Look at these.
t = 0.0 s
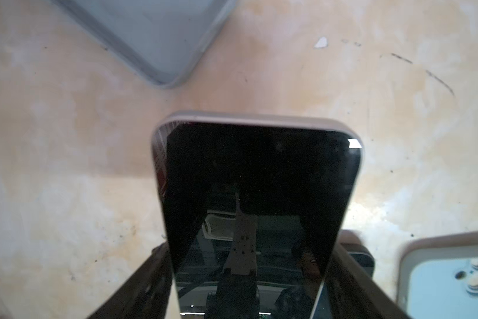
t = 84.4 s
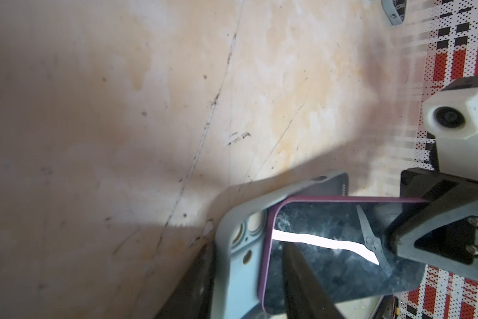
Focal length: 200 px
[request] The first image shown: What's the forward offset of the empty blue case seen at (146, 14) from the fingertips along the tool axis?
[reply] 2.4 inches.
